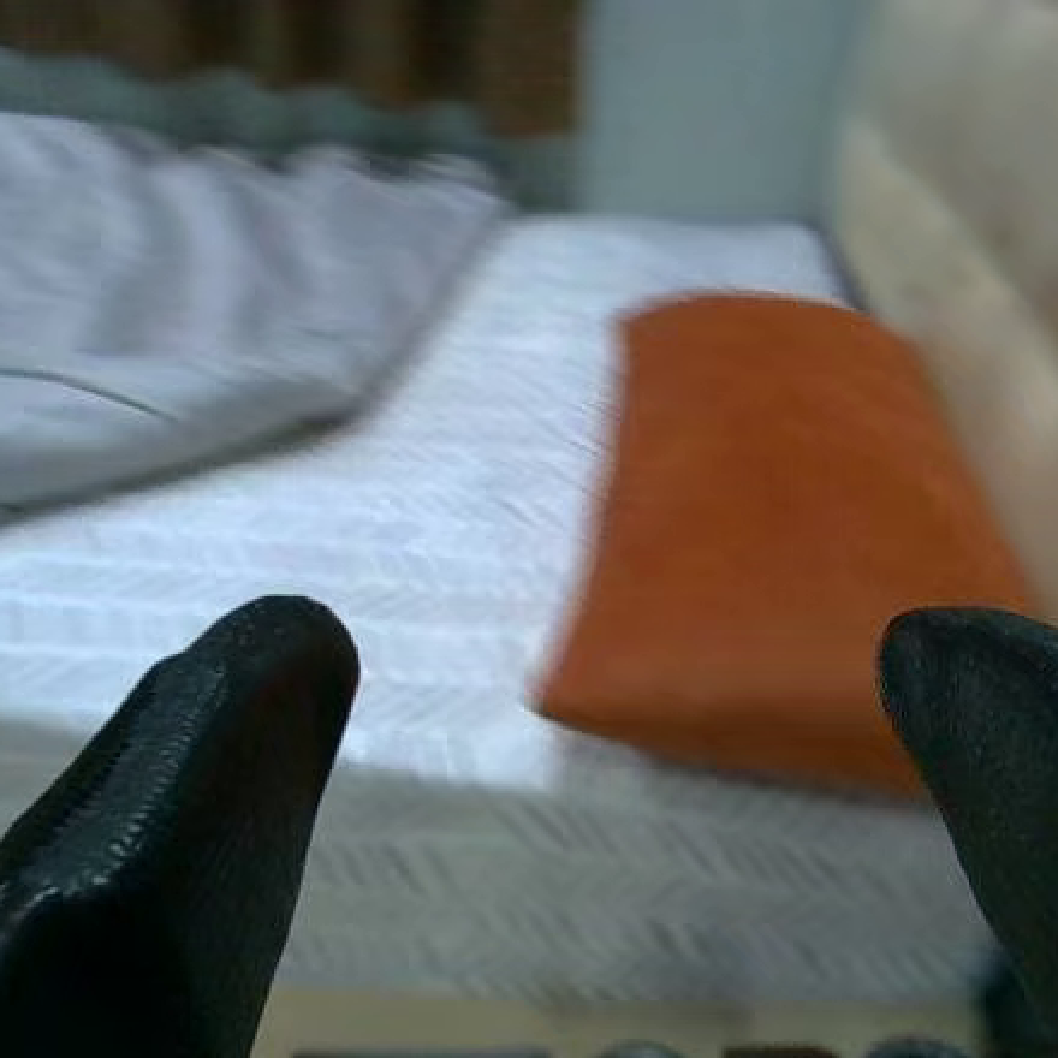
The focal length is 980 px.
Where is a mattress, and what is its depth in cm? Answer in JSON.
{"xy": [506, 854], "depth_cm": 49.4}
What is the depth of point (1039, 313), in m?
0.583
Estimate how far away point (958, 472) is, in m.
0.556
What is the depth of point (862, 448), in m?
0.552
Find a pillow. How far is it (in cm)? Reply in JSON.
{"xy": [789, 503], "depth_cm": 50.9}
